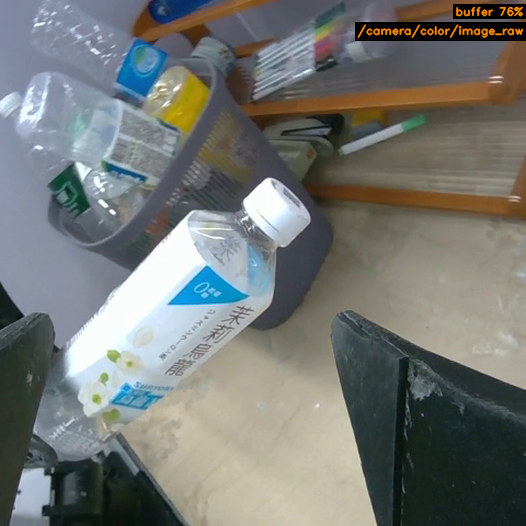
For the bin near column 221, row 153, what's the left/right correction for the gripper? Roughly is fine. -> Close to 0.03 metres right.
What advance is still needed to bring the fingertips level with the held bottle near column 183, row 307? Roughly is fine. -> It's 0.04 metres.
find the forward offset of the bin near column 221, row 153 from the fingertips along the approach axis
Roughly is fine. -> Still 0.32 metres.
